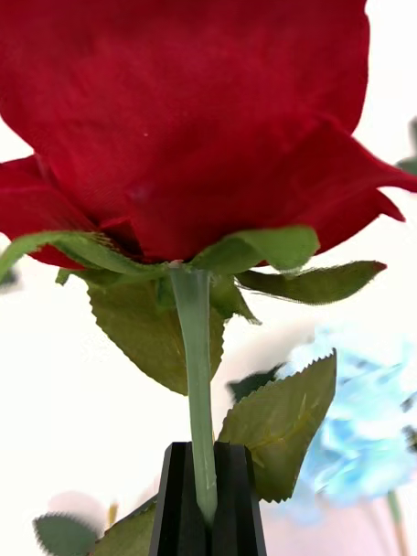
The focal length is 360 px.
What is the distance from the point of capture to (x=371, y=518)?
0.280 m

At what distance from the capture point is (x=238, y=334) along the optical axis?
29.2 centimetres

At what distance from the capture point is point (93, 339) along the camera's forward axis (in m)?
0.281

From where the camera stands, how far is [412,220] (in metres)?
0.328

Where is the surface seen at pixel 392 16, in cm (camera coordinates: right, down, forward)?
(19.2, -27.2, 36.5)

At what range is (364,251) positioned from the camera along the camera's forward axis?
317 mm

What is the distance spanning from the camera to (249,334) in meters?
0.294

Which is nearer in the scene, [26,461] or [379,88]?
[26,461]

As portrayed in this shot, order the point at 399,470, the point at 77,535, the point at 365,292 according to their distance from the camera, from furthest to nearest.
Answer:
the point at 365,292 → the point at 77,535 → the point at 399,470

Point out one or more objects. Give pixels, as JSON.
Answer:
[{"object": "rose stem", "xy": [196, 365]}]

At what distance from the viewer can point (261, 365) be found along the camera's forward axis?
0.291m

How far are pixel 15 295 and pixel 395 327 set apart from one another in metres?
0.316

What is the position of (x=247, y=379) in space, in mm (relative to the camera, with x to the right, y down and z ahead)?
(31, 81, 288)

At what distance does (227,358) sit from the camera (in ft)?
0.946

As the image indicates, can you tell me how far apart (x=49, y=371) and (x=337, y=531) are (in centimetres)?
25.4

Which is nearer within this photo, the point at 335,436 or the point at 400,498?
the point at 335,436

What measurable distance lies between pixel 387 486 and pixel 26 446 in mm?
241

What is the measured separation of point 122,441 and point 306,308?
0.591 feet
